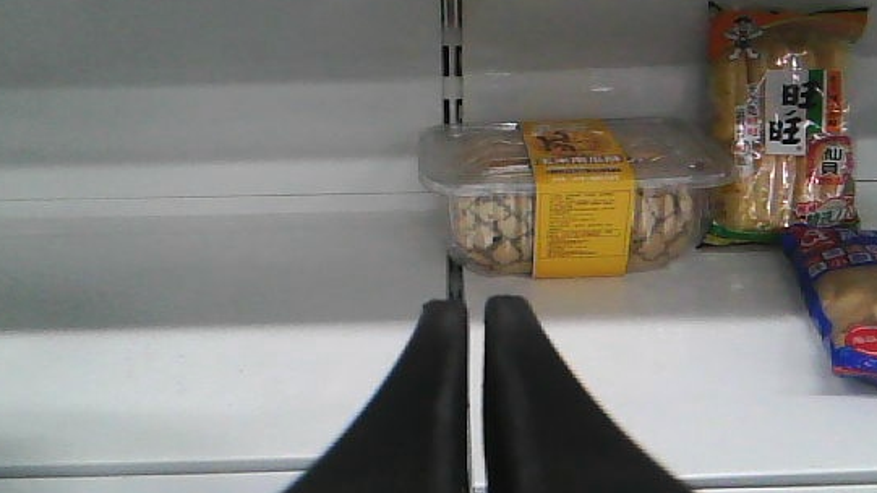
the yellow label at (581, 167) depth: 59.1 centimeters
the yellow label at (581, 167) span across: 6.9 centimeters
